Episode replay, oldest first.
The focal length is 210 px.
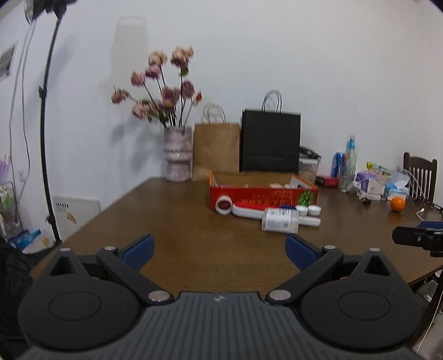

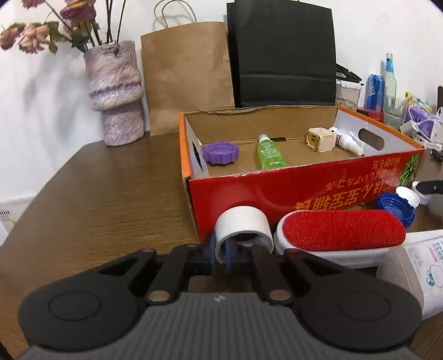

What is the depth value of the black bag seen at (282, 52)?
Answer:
37.8 centimeters
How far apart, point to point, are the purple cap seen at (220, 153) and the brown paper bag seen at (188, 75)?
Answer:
25.2 centimeters
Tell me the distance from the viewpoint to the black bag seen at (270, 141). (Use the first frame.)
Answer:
85.5 centimeters
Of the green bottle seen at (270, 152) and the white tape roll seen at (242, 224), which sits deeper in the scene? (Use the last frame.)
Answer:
the green bottle
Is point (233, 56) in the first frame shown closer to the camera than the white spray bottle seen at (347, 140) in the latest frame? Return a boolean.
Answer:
false
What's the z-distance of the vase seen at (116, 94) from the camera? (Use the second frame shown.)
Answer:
36.9 centimeters
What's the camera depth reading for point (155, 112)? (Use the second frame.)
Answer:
46.5 centimeters
